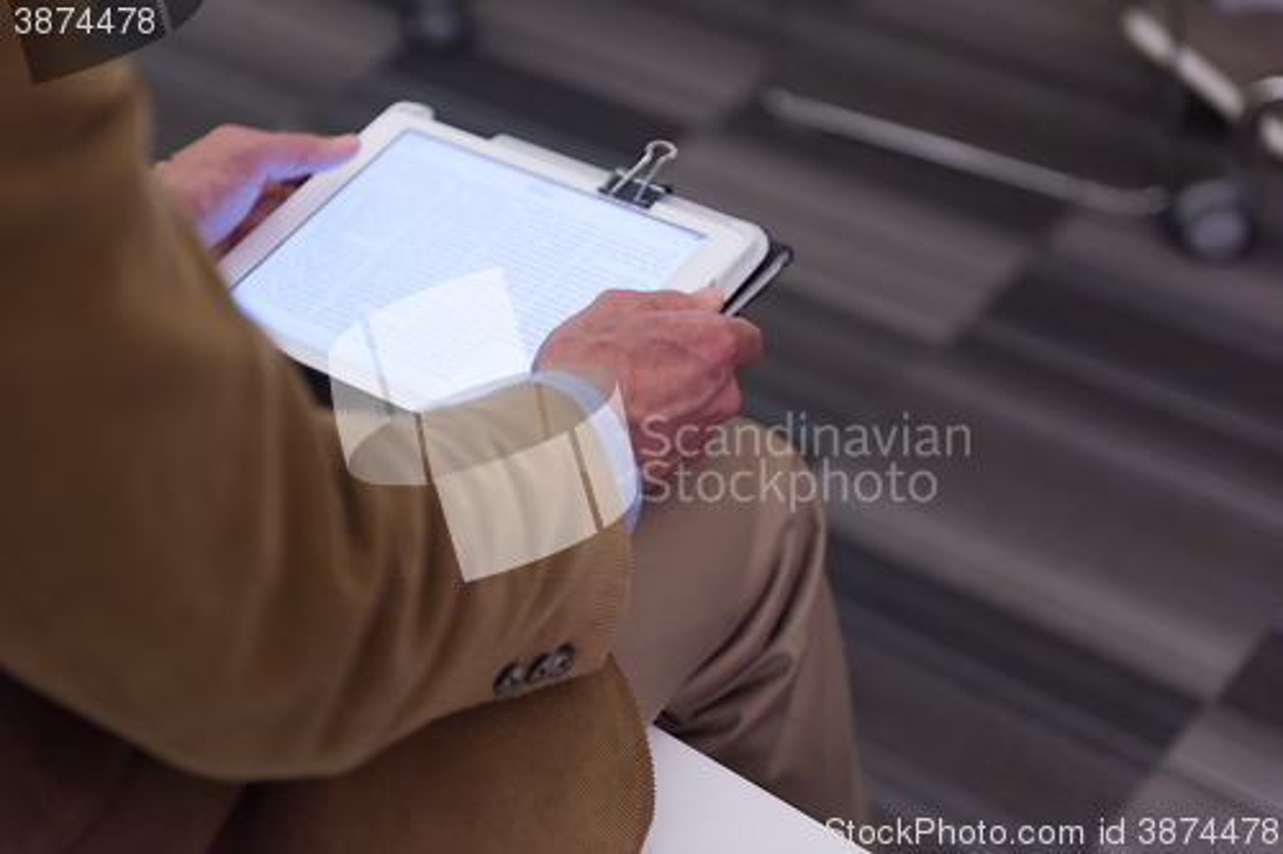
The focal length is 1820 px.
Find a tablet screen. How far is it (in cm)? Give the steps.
Location: (452, 244)
Edges: (237, 285), (699, 234)
Size in the image = sqrt((699 - 237)^2 + (285 - 234)^2) = 465 px
Actual size: about 24.6 cm
Distance = focal length * actual size / size in the image = 1820 * 24.6 / 465 = 96.3 cm
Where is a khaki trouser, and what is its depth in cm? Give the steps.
Location: (742, 627)
Edges: (701, 462), (804, 811)
Size in the image = sqrt((804 - 701)^2 + (811 - 462)^2) = 364 px
Actual size: about 20.2 cm
Distance = focal length * actual size / size in the image = 1820 * 20.2 / 364 = 101.0 cm
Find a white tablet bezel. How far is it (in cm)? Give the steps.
Location: (399, 119)
Edges: (229, 252), (763, 232)
Size in the image = sqrt((763 - 229)^2 + (252 - 232)^2) = 534 px
Actual size: about 28.2 cm
Distance = focal length * actual size / size in the image = 1820 * 28.2 / 534 = 96.1 cm
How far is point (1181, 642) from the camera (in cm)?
131.6
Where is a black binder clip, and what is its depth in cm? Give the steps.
Location: (637, 180)
Edges: (619, 198), (676, 147)
Size in the image = sqrt((676 - 619)^2 + (198 - 147)^2) = 76 px
Actual size: about 4.1 cm
Distance = focal length * actual size / size in the image = 1820 * 4.1 / 76 = 98.2 cm
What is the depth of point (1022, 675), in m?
1.31
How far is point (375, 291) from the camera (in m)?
0.95
